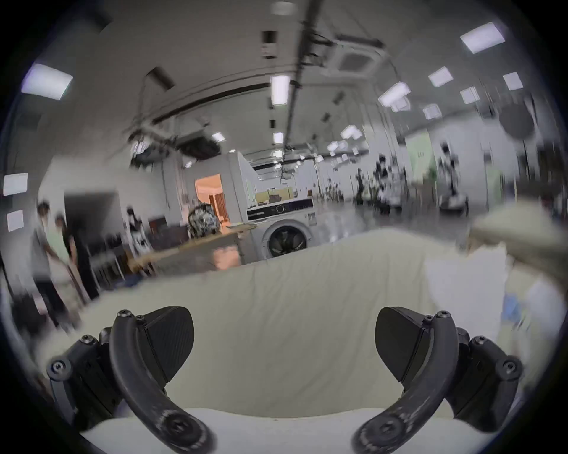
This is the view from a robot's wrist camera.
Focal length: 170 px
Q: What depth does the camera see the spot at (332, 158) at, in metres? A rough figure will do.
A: approx. 7.32 m
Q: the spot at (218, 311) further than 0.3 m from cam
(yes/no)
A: yes
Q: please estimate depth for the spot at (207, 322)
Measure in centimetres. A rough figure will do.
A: approx. 45 cm
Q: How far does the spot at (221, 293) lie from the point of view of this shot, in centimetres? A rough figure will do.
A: approx. 62 cm
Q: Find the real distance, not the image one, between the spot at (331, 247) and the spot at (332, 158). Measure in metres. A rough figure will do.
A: approx. 7.55 m
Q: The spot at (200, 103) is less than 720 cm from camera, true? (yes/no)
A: yes
